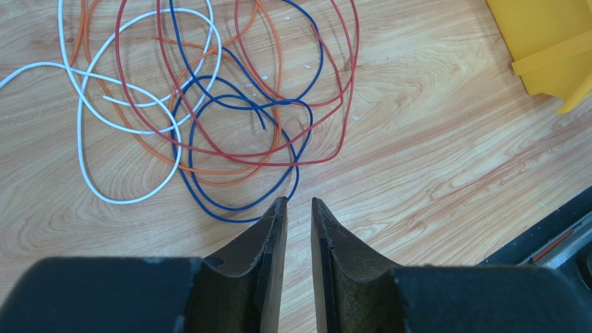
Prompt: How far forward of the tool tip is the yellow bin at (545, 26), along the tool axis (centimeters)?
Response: 18.9

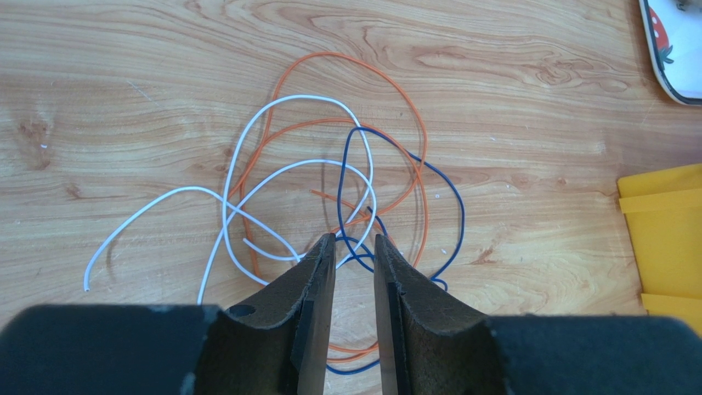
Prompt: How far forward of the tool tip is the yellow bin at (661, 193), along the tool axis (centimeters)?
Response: 11.7

